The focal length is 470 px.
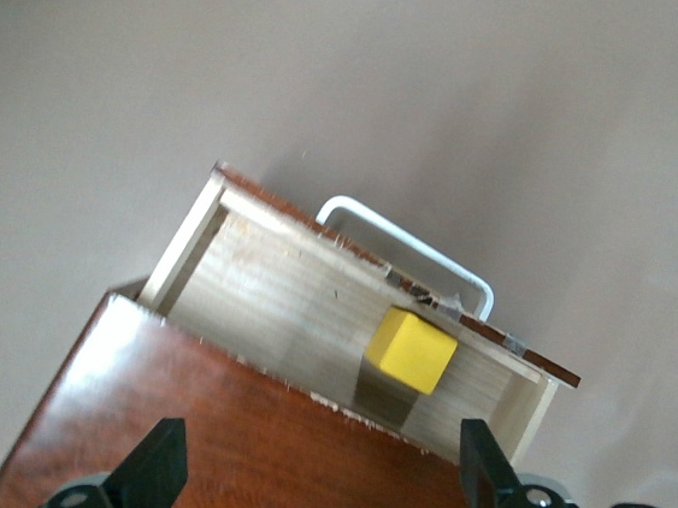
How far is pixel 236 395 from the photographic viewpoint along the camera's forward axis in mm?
295

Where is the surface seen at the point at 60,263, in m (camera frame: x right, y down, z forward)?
(-0.276, 0.009, 0.468)

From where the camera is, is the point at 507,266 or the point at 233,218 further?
the point at 507,266

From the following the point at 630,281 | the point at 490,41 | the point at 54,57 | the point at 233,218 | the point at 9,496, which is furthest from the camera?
the point at 630,281

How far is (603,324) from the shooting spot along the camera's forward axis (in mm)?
583

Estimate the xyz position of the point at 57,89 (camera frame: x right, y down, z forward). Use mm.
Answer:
(-278, -162, 465)

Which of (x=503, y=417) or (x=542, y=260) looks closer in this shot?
(x=503, y=417)

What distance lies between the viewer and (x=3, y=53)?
45.6 cm

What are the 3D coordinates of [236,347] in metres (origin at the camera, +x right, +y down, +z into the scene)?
(-0.082, 0.075, 0.378)

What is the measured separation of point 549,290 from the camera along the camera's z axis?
1.865ft

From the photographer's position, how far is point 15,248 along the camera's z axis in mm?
461

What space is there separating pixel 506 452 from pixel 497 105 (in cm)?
38.6

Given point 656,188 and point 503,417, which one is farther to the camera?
point 656,188

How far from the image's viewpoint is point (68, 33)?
46.6cm

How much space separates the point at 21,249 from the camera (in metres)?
0.46

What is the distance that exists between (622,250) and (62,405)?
0.62 meters

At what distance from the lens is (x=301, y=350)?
0.39 meters

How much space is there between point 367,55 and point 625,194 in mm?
373

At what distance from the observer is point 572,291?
574 millimetres

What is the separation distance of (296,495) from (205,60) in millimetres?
420

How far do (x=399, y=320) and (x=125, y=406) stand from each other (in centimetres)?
19.9

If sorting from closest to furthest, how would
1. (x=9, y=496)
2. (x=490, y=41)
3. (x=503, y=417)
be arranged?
(x=9, y=496) < (x=503, y=417) < (x=490, y=41)

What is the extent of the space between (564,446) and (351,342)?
14.38 inches
